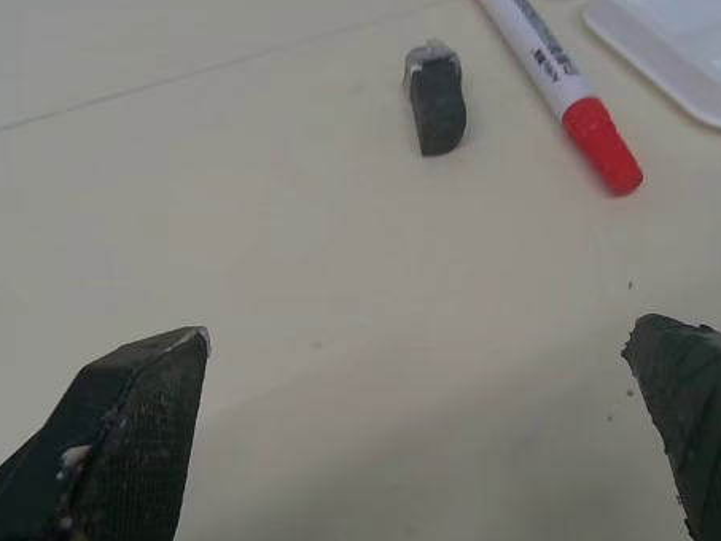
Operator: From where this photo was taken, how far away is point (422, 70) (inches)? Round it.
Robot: Depth: 8 in.
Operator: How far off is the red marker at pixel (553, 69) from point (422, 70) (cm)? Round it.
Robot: 5 cm
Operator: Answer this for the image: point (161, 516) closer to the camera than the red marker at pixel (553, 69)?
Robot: Yes
